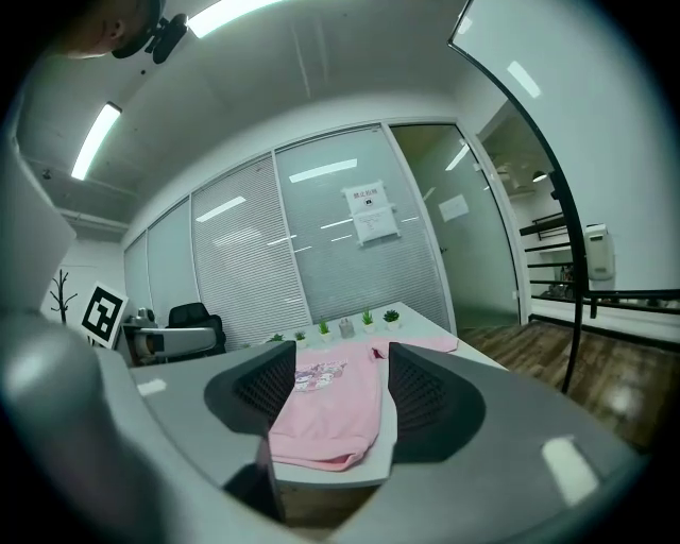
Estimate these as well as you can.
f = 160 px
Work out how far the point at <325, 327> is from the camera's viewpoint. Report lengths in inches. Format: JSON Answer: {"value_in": 30.6}
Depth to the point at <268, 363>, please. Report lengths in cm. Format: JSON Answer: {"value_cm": 6.3}
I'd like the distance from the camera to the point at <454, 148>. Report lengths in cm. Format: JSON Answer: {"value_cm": 129.2}
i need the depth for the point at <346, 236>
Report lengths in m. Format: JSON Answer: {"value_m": 1.238}
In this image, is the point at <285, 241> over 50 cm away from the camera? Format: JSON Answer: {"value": true}
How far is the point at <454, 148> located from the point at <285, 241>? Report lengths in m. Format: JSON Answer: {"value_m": 2.004}
